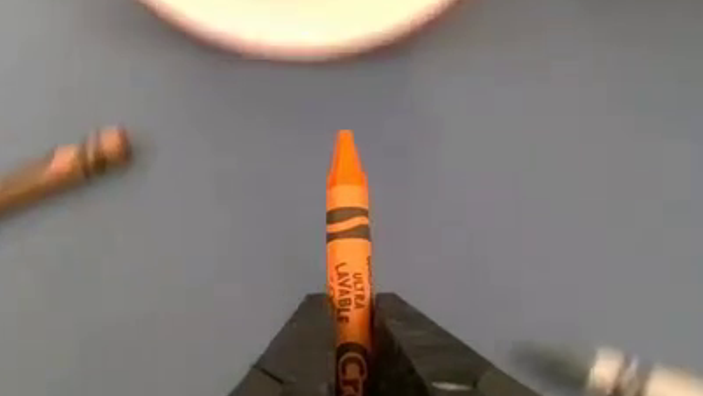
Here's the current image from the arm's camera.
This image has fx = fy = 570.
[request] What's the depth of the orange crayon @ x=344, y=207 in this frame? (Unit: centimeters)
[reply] 11.1
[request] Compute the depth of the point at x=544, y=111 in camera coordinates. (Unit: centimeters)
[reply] 17.4
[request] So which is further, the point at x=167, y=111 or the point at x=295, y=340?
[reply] point at x=167, y=111
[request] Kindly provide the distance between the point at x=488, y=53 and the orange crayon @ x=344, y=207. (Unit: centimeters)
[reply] 9.5
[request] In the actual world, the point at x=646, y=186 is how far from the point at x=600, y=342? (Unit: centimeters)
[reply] 4.8
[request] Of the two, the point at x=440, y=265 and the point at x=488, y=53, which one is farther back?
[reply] point at x=488, y=53
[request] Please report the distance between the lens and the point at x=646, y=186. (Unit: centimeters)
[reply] 16.4
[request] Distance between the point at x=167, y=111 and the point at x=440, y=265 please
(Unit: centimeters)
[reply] 8.9
